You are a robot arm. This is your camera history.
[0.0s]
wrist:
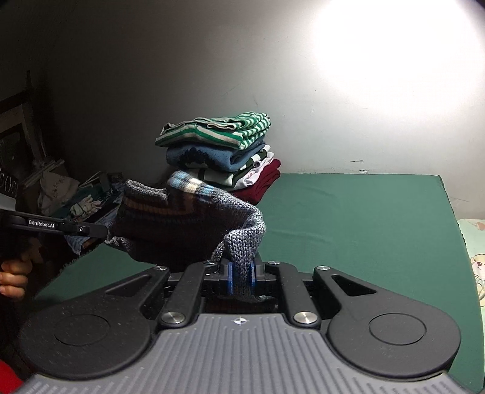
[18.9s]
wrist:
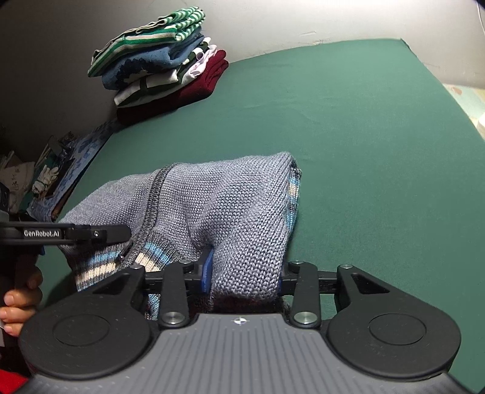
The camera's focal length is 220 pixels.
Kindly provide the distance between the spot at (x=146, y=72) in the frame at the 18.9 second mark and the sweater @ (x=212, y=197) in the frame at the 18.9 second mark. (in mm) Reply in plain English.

398 mm or so.

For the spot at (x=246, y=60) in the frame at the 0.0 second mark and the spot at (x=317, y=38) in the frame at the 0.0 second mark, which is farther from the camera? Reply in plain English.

The spot at (x=246, y=60) in the frame at the 0.0 second mark is further.

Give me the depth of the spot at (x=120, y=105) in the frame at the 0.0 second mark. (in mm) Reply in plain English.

It's 920 mm away.

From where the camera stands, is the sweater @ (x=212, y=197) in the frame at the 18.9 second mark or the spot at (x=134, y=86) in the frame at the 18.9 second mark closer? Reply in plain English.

Pretty sure it's the sweater @ (x=212, y=197) in the frame at the 18.9 second mark.

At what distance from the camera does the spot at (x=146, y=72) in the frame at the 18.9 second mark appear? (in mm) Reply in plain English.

The camera is 391 mm from the spot at (x=146, y=72) in the frame at the 18.9 second mark.

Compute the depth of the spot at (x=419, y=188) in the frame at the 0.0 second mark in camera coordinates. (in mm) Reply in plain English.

It's 424 mm away.

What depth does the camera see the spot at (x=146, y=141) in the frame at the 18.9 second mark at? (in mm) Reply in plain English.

It's about 430 mm away.

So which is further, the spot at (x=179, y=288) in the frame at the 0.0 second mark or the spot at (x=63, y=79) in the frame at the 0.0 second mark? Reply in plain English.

It would be the spot at (x=63, y=79) in the frame at the 0.0 second mark.

